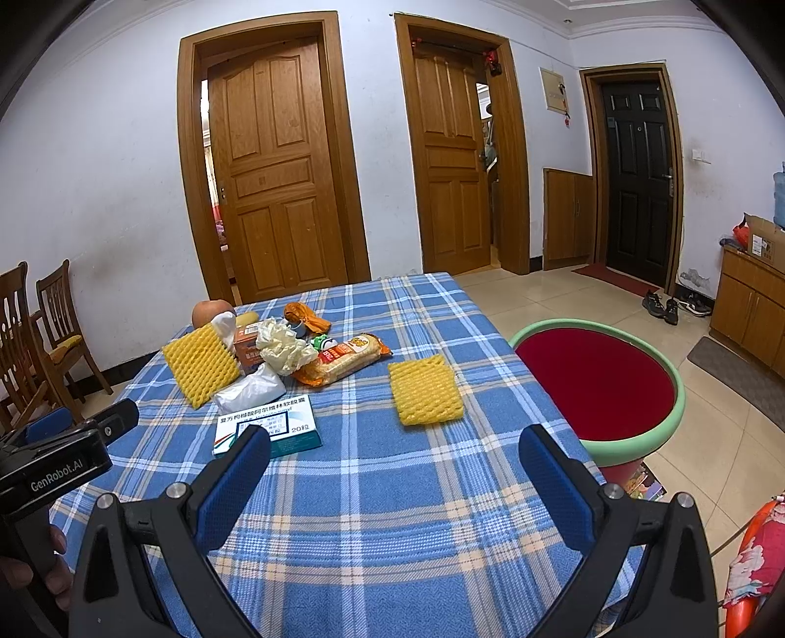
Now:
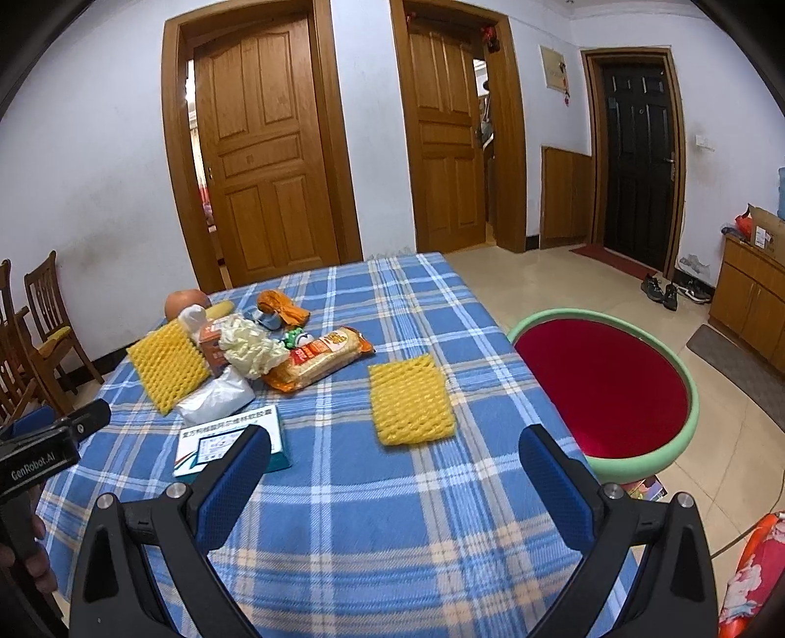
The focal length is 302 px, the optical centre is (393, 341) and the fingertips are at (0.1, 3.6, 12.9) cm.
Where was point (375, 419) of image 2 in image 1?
[395, 403]
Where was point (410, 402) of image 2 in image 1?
[425, 389]
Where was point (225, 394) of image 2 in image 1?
[260, 387]
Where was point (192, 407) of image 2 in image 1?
[229, 397]
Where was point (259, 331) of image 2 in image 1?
[293, 332]
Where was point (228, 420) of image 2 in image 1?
[264, 407]
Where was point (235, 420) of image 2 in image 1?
[271, 407]
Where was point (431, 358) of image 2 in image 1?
[441, 358]
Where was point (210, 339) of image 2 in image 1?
[245, 340]
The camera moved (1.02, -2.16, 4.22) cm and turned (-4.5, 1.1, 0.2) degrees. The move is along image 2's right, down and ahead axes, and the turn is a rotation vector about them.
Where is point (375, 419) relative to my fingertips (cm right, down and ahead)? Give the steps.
Match in image 1: (395, 403)
Lens distortion: small
With the camera's turn undone = (395, 403) rotated by (4.5, -1.1, -0.2) degrees = (389, 379)
Disparity in y = 379 - 419 = -40 px
Pixels from centre = 379 - 341 = 38 px
Depth = (focal length · move down - pixels from centre · move ahead) / disparity = (302 · (-2.16) - 38 · 4.22) / (-40) = (-652.32 - 160.36) / (-40) = -812.68 / (-40) = 20.3 cm
Right of the camera ≈ -1.3 cm
Down from the camera ≈ 5.4 cm
From the fingertips = (right, down, depth) - fingertips = (-1.3, 5.4, 20.3) - (0.1, 3.6, 12.9) = (-1.4, 1.8, 7.4) cm
Would the fingertips close on that exact spot? no
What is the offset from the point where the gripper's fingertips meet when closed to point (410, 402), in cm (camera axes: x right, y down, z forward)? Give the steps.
Match in image 1: (425, 389)
Lens distortion: small
With the camera's turn undone = (425, 389) rotated by (4.5, -1.1, -0.2) degrees = (419, 365)
Disparity in y = 365 - 402 = -37 px
Pixels from centre = 365 - 341 = 24 px
Depth = (focal length · move down - pixels from centre · move ahead) / disparity = (302 · (-2.16) - 24 · 4.22) / (-37) = (-652.32 - 101.28) / (-37) = -753.6 / (-37) = 20.4 cm
Right of the camera = (x - centre x) · depth / focal length = (410 - 393) · 20.4 / 302 = 1.1 cm
Down from the camera = (y - centre y) · depth / focal length = (402 - 341) · 20.4 / 302 = 4.1 cm
From the fingertips = (right, down, depth) - fingertips = (1.1, 4.1, 20.4) - (0.1, 3.6, 12.9) = (1.0, 0.5, 7.5) cm
Would the fingertips close on that exact spot? no
